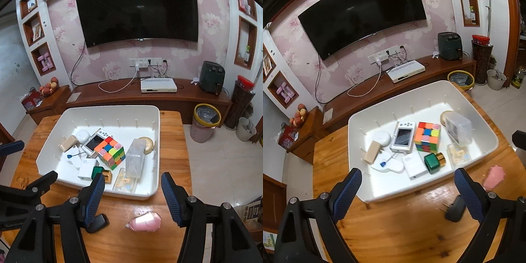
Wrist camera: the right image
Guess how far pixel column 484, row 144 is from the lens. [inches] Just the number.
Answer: 8.9
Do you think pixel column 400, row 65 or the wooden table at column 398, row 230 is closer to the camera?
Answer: wooden table at column 398, row 230
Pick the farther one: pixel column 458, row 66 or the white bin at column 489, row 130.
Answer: pixel column 458, row 66
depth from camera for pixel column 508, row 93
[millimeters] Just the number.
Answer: 987
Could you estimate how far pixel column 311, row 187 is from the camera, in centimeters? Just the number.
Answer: 115.4
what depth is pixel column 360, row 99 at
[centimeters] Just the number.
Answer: 105.0
